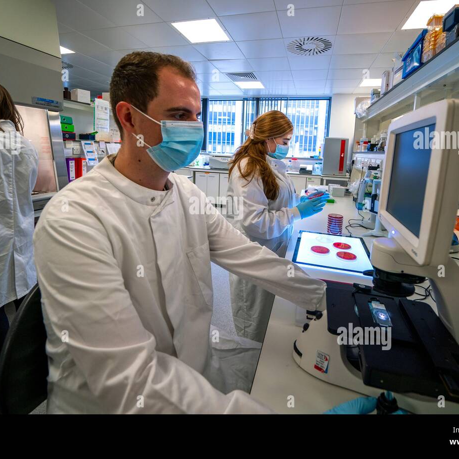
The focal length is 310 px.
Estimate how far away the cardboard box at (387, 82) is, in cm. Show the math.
Opposite edges: (386, 70), (384, 94)
Real size ≈ 20.4 cm
Size in pixels = sqrt((386 - 384)^2 + (94 - 70)^2) = 24 px
Distance = focal length * real size / size in pixels = 310 * 20.4 / 24 = 263.5 cm
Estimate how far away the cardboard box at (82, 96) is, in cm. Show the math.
Opposite edges: (70, 93), (90, 97)
Real size ≈ 21.8 cm
Size in pixels = sqrt((90 - 70)^2 + (97 - 93)^2) = 20 px
Distance = focal length * real size / size in pixels = 310 * 21.8 / 20 = 337.9 cm
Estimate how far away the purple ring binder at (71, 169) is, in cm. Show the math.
Opposite edges: (69, 157), (72, 180)
Real size ≈ 23.7 cm
Size in pixels = sqrt((72 - 69)^2 + (180 - 157)^2) = 23 px
Distance = focal length * real size / size in pixels = 310 * 23.7 / 23 = 319.4 cm
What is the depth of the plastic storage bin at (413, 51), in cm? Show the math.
Opposite edges: (426, 28), (403, 79)
Real size ≈ 31.8 cm
Size in pixels = sqrt((426 - 403)^2 + (79 - 28)^2) = 56 px
Distance = focal length * real size / size in pixels = 310 * 31.8 / 56 = 176.0 cm
